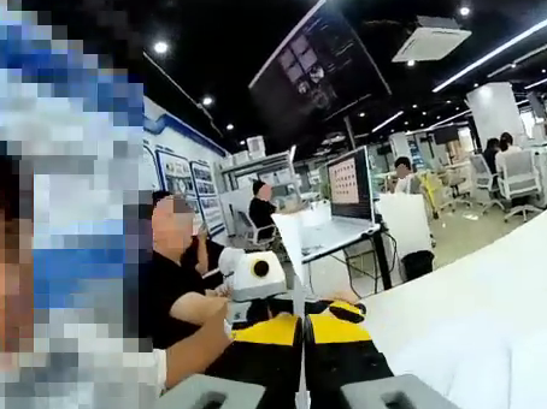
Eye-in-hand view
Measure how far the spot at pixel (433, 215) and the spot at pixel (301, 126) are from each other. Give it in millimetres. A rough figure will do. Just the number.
2191
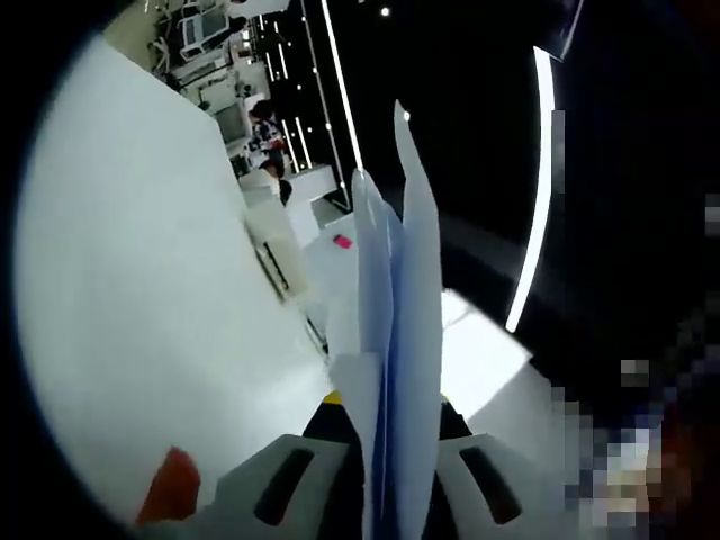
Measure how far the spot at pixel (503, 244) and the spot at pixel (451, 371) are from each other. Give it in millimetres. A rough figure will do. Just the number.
1685
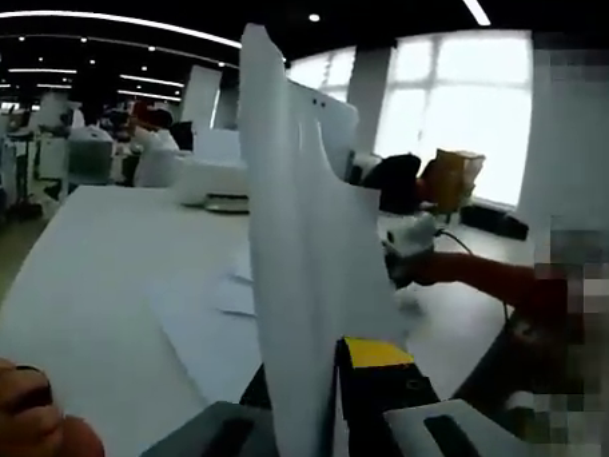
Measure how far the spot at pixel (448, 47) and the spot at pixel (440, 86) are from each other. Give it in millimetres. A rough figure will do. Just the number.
524
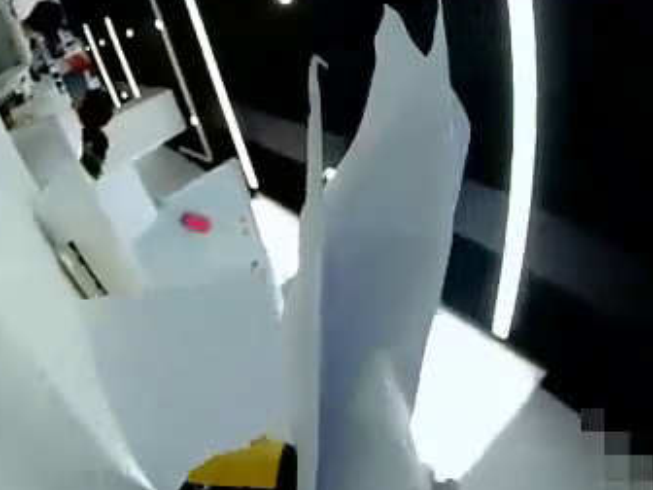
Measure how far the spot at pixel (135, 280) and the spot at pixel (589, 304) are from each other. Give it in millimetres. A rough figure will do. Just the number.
2742
